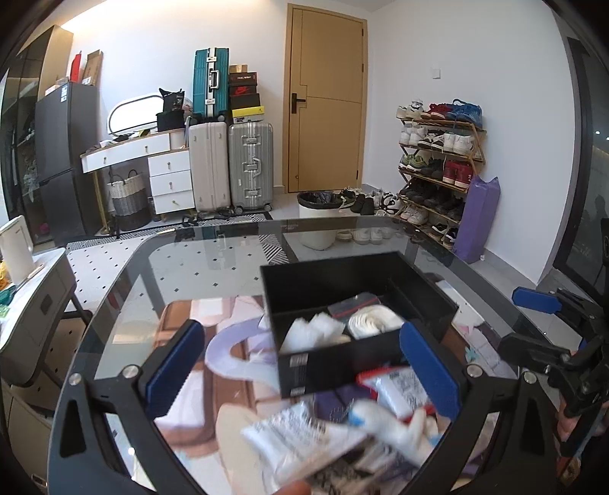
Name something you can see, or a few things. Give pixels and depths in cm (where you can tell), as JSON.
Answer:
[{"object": "black box", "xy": [342, 277], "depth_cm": 27.2}, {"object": "bagged rope", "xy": [371, 322]}, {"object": "glass table", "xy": [182, 274]}]

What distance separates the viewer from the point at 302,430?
0.450ft

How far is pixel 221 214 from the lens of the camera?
71.61 inches

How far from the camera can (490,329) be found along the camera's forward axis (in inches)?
9.65

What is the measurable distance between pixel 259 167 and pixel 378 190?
47.37 inches

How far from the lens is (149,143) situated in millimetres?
1338

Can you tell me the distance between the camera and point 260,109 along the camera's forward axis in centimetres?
160.7

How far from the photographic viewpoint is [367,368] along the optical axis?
18.7 cm

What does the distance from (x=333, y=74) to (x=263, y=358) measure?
2647 millimetres

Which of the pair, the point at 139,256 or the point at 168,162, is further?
the point at 168,162

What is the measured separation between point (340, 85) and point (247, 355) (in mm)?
2646

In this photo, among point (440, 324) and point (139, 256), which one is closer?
point (440, 324)

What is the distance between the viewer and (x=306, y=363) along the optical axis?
159 millimetres

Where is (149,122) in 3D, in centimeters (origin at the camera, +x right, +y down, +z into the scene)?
(-138.8, -117.9, 151.7)

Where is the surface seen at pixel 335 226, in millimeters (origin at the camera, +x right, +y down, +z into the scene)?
(79, -66, 574)

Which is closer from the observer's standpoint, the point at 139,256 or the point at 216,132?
the point at 139,256

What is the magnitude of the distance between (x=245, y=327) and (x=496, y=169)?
66.20 inches

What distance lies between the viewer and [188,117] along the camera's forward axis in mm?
1418
